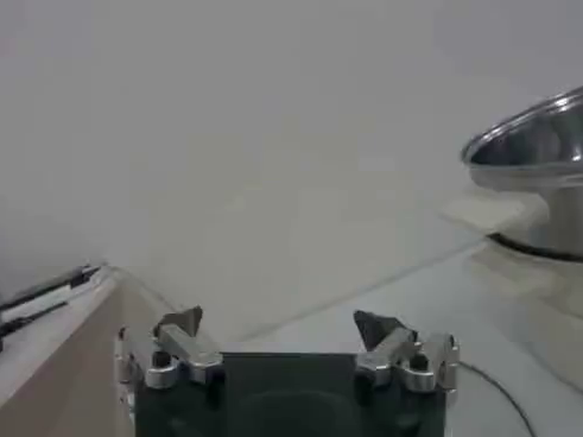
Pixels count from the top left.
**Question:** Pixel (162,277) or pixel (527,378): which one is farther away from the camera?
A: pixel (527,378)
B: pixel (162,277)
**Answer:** B

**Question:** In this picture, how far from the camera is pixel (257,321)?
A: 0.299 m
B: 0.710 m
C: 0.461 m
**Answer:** B

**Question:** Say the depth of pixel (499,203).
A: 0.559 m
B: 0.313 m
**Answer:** B

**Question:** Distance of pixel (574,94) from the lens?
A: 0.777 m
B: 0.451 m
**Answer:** B

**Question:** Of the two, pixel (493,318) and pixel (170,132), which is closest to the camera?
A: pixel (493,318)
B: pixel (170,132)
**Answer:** A

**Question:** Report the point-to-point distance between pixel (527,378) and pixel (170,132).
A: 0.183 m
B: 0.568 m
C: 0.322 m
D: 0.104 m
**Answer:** B

